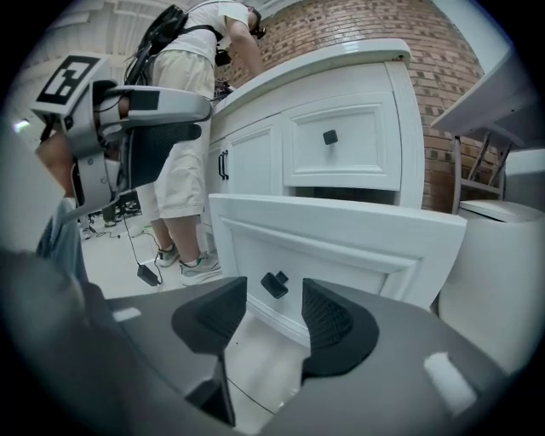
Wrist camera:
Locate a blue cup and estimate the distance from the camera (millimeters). This photo doesn't show any blue cup.
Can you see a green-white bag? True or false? False.
Tell me the distance between the camera and the small black knob at [275, 283]. (Unit: millimeters) 145 millimetres.
